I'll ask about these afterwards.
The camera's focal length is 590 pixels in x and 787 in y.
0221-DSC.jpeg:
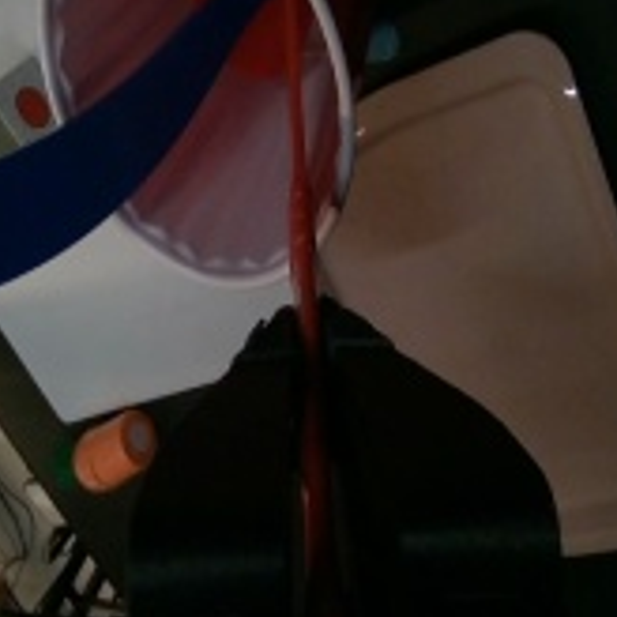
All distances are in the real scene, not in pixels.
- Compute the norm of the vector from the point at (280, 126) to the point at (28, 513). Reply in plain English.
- The distance of the point at (280, 126) from the point at (28, 513) is about 201.6 centimeters.
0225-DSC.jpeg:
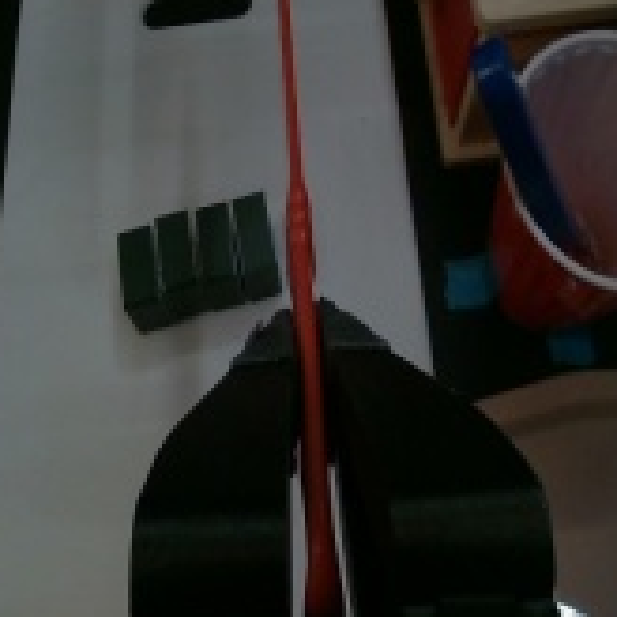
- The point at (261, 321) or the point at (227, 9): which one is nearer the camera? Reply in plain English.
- When the point at (261, 321) and the point at (227, 9) are compared by distance to the camera, the closer is the point at (261, 321).
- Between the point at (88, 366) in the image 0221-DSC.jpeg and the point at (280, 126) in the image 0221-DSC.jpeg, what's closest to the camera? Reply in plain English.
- Between the point at (88, 366) in the image 0221-DSC.jpeg and the point at (280, 126) in the image 0221-DSC.jpeg, the lens is nearest to the point at (280, 126) in the image 0221-DSC.jpeg.
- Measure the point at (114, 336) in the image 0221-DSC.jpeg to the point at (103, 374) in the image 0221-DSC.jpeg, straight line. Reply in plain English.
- The real-world distance between the point at (114, 336) in the image 0221-DSC.jpeg and the point at (103, 374) in the image 0221-DSC.jpeg is approximately 4.1 centimeters.
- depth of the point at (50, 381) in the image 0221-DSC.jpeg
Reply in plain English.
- Looking through the camera, the point at (50, 381) in the image 0221-DSC.jpeg is about 48.5 centimeters away.
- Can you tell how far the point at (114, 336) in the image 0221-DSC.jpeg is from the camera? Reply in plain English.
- Relative to the camera, the point at (114, 336) in the image 0221-DSC.jpeg sits at a depth of 41.8 centimeters.
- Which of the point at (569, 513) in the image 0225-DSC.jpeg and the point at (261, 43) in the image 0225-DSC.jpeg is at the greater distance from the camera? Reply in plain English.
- From the camera's viewpoint, the farther of the point at (569, 513) in the image 0225-DSC.jpeg and the point at (261, 43) in the image 0225-DSC.jpeg is the point at (261, 43) in the image 0225-DSC.jpeg.
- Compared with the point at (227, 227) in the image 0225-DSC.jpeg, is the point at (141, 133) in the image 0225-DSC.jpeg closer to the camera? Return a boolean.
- false
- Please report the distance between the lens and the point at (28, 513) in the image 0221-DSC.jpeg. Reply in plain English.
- Looking through the camera, the point at (28, 513) in the image 0221-DSC.jpeg is about 192.6 centimeters away.
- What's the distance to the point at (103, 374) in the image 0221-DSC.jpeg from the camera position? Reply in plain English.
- The camera sees the point at (103, 374) in the image 0221-DSC.jpeg at a depth of 44.7 centimeters.
